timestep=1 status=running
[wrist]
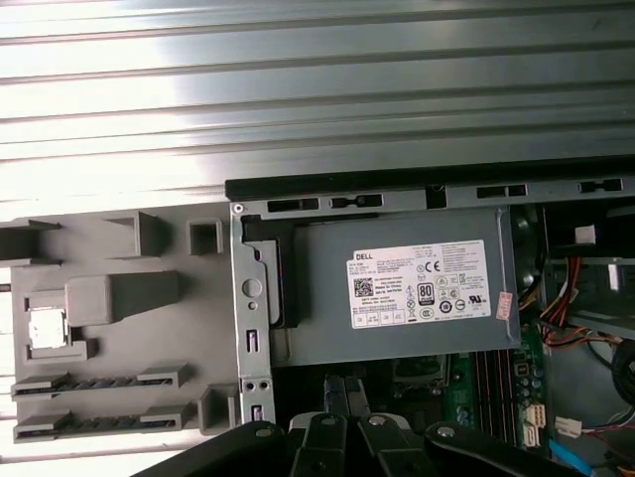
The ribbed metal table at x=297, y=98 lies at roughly 381 millimeters from the camera.
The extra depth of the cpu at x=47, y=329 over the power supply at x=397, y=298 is 134 millimeters.
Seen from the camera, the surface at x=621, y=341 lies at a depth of 326 millimeters.
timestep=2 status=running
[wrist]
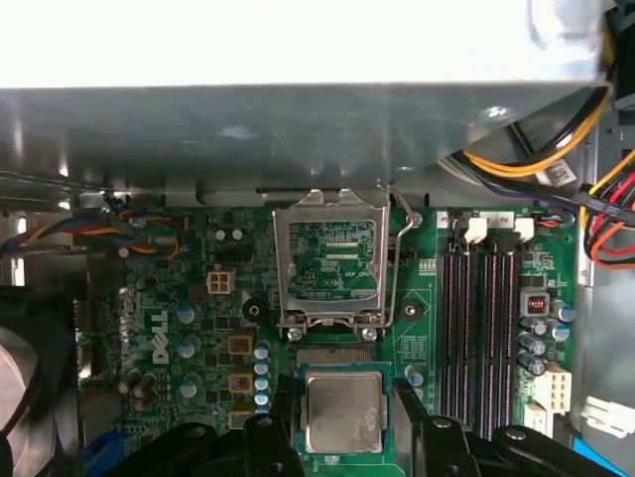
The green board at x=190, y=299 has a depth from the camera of 184 millimeters.
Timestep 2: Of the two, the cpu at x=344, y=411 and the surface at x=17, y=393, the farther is the cpu at x=344, y=411.
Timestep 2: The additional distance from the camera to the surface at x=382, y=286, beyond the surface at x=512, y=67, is 128 millimeters.
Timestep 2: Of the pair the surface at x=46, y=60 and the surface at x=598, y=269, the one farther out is the surface at x=598, y=269.
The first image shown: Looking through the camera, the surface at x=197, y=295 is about 366 millimeters away.
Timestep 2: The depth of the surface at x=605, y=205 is 149 millimeters.
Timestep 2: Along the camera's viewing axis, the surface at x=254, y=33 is 44 millimeters out.
